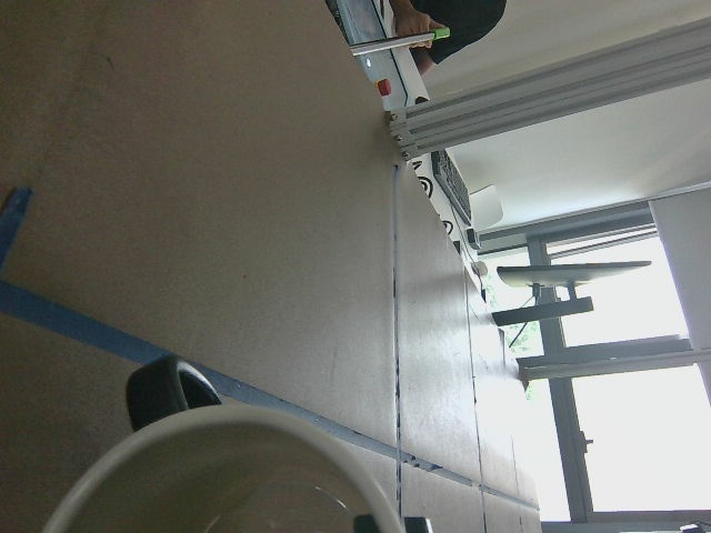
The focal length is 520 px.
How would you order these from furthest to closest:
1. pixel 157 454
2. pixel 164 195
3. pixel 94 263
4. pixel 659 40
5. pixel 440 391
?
pixel 440 391, pixel 659 40, pixel 164 195, pixel 94 263, pixel 157 454

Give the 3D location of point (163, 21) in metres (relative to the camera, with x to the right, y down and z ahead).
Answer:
(-0.103, -0.133, 0.276)

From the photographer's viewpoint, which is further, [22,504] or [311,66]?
[311,66]

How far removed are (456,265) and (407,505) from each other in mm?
490

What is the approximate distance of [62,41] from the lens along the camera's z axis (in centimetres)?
21.2

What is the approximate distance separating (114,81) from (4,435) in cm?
15.6

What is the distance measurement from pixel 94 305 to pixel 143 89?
4.45 inches

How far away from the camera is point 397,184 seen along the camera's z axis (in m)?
0.64

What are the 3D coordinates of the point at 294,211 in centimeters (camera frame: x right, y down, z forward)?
(-4.4, -4.2, 37.8)

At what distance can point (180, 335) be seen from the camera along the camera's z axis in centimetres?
24.7

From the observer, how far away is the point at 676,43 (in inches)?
20.68

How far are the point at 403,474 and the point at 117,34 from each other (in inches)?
16.69

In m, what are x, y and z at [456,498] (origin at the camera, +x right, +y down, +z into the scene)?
(0.126, 0.289, 0.648)

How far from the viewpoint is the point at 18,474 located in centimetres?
16.6

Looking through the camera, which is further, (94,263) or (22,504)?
(94,263)

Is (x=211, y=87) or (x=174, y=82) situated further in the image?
(x=211, y=87)

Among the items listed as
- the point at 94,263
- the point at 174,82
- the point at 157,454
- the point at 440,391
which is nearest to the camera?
the point at 157,454

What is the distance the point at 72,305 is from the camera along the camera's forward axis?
196mm

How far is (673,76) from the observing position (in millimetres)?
538

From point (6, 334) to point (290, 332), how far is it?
0.19m

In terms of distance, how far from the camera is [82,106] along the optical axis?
8.52 inches

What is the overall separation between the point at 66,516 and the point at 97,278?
9.7 cm

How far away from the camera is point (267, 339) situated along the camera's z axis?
1.034 feet
